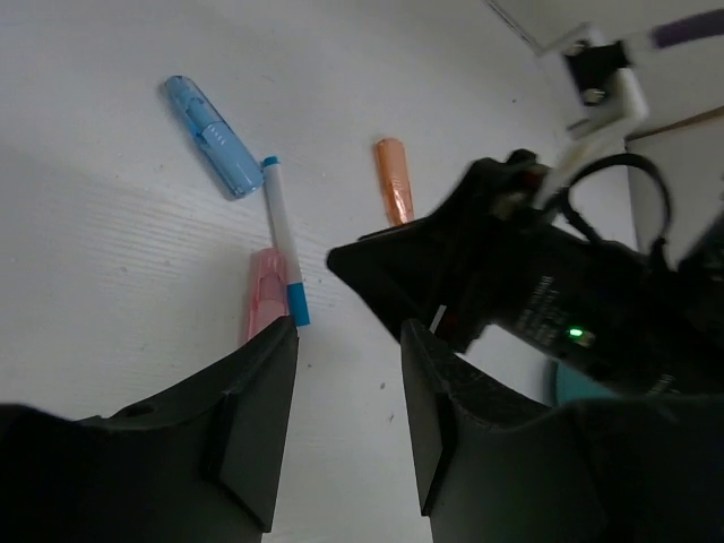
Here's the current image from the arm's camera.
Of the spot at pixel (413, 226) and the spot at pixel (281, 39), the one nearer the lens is the spot at pixel (413, 226).
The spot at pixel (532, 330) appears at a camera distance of 0.197m.
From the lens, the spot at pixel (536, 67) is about 0.628m away.
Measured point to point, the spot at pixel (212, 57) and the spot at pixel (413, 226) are 0.202m apart.
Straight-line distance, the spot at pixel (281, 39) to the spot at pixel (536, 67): 0.436m.
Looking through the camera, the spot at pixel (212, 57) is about 0.305m away.
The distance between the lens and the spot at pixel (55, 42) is 0.245m.
